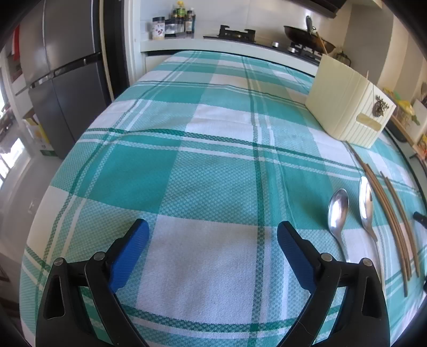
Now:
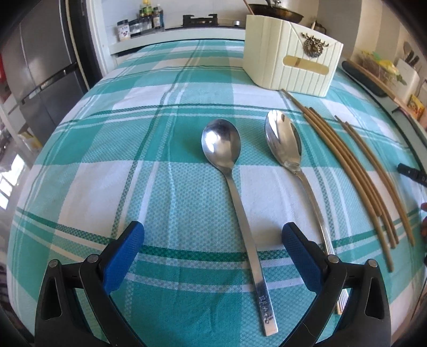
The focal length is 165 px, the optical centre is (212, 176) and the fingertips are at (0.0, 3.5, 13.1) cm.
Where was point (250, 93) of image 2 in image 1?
[327, 143]
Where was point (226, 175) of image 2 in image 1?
[340, 241]
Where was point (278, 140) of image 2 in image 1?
[365, 207]
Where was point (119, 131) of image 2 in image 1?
[214, 173]
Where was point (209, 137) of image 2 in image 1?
[336, 208]
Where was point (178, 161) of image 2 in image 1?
[303, 227]
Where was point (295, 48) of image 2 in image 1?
[368, 107]
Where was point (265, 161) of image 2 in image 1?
[355, 224]
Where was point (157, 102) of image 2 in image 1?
[249, 138]
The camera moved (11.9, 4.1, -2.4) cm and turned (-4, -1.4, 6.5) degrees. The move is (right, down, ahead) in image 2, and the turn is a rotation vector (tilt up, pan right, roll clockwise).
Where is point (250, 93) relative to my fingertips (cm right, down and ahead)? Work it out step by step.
Match in image 1: (327, 143)
Lens distortion: too large to triangulate
Depth ≈ 22.4 cm
Right of the camera ≈ 5.9 cm
Down from the camera ≈ -12.7 cm
From the fingertips = (right, down, depth) - fingertips = (5.9, -12.7, 22.4) - (0.0, 3.5, 13.1) = (5.9, -16.2, 9.3) cm
Between the fingers? no
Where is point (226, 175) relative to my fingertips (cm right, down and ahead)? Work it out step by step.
Match in image 1: (340, 241)
Lens distortion: too large to triangulate
Depth ≈ 13.9 cm
Right of the camera = (x - centre x) · depth / focal length = (226 - 212) · 13.9 / 165 = 1.2 cm
Down from the camera = (y - centre y) · depth / focal length = (175 - 176) · 13.9 / 165 = -0.1 cm
From the fingertips = (right, down, depth) - fingertips = (1.2, -0.1, 13.9) - (0.0, 3.5, 13.1) = (1.2, -3.6, 0.8) cm
Between the fingers? no
